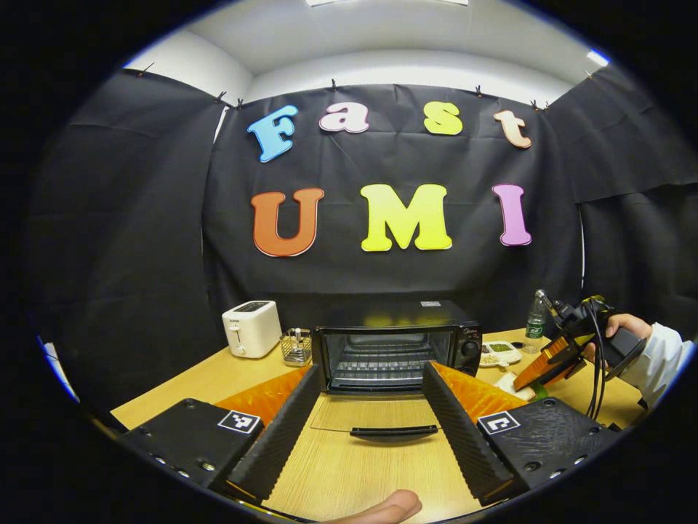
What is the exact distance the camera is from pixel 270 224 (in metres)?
0.83

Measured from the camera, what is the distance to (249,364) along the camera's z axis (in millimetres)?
529

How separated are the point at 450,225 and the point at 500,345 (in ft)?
1.60

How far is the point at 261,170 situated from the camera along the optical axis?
84.8 centimetres

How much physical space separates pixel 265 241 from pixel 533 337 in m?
0.94

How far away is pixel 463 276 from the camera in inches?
28.66

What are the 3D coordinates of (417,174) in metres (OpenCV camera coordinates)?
(0.249, -0.377, 0.790)

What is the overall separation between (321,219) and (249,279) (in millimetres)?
370

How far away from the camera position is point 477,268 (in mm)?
721

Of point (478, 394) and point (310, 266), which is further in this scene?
point (310, 266)

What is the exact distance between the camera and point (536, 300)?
0.45 meters

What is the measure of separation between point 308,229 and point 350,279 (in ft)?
0.82

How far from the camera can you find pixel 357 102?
32.49 inches

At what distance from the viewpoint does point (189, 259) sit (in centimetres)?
74.4

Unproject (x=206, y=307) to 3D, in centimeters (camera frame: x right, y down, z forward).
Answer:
(-58.9, 20.1, 80.3)

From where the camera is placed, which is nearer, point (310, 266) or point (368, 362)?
point (368, 362)

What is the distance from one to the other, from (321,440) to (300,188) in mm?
859

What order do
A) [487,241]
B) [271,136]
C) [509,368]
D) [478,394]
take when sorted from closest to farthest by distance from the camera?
1. [478,394]
2. [509,368]
3. [487,241]
4. [271,136]

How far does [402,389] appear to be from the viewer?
0.37m

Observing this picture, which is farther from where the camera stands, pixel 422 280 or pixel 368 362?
pixel 422 280

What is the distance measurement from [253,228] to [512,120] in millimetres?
1335

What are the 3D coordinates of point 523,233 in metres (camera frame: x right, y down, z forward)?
(0.661, -0.132, 0.698)

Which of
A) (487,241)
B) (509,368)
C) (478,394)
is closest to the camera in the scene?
(478,394)
